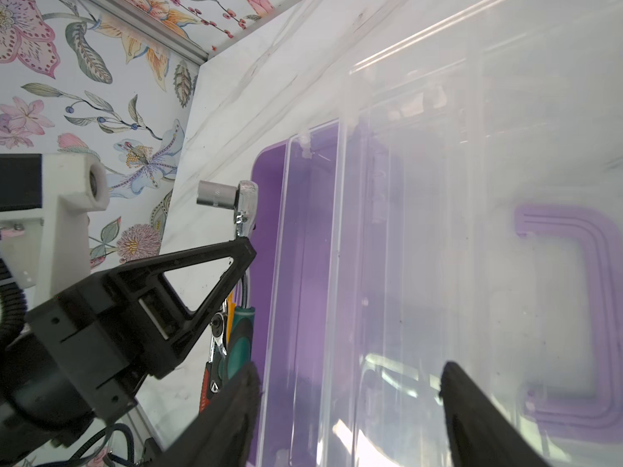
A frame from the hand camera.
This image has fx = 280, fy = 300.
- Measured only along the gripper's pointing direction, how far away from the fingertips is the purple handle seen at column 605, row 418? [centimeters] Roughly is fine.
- about 3 centimetres
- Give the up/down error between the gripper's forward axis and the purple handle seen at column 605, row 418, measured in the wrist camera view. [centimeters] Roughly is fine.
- down by 8 centimetres
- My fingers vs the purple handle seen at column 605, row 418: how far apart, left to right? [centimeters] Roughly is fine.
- right by 15 centimetres
